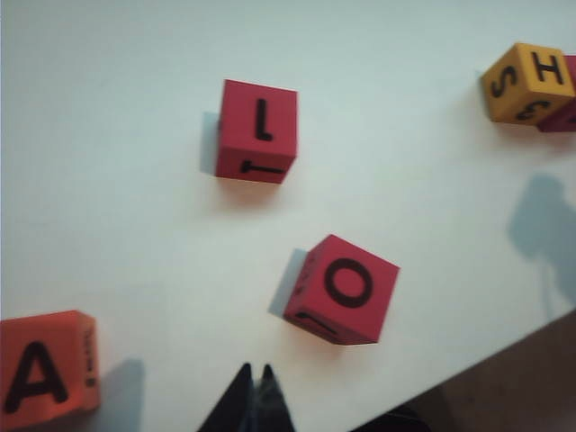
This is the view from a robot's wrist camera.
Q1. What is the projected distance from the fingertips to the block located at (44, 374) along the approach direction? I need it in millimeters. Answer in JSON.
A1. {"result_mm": 68}

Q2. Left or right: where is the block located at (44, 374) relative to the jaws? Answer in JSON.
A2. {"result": "left"}

